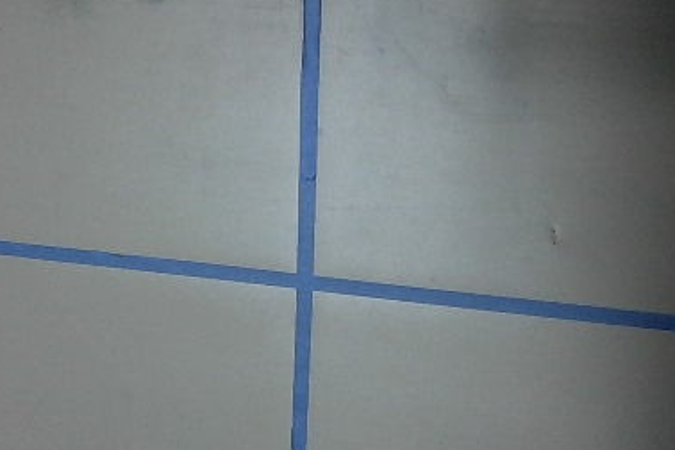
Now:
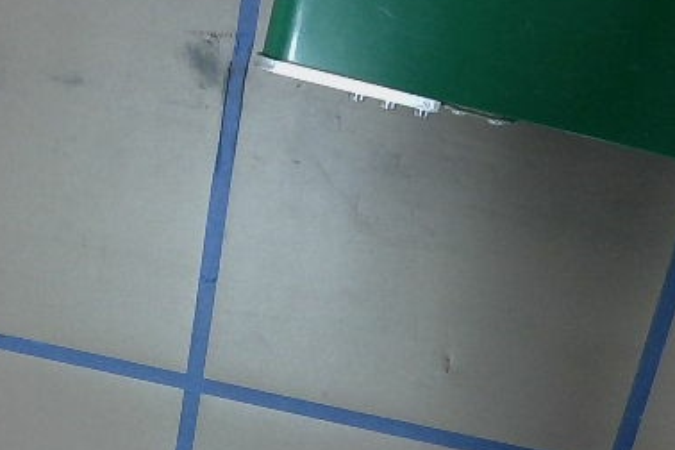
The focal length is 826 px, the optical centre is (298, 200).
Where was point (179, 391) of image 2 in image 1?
[292, 291]
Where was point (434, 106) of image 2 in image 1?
out of view
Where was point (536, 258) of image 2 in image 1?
[635, 115]
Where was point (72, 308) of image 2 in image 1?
[181, 221]
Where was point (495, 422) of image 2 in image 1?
[608, 288]
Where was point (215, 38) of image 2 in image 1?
out of view
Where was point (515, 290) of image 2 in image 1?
[616, 151]
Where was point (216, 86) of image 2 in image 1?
out of view
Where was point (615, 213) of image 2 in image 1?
out of view
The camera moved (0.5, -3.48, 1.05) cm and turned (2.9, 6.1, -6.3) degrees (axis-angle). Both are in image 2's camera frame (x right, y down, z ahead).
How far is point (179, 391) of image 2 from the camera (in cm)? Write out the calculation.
In image 1: (292, 291)
Lens distortion: small
Without the rotation = (292, 291) rotated by (-2.9, -6.1, 6.3) degrees = (191, 328)
Disparity in y = 328 - 391 = -63 px
Pixels from centre = 328 - 200 = 128 px
Depth = (focal length * move down - pixels from centre * move ahead) / disparity = (826 * (-3.48) - 128 * 1.05) / (-63) = (-2874.48 - 134.4) / (-63) = -3008.88 / (-63) = 47.8 cm
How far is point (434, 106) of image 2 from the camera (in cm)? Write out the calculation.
In image 1: out of view, so can't triangulate
Depth by eye ~ 34.9 cm
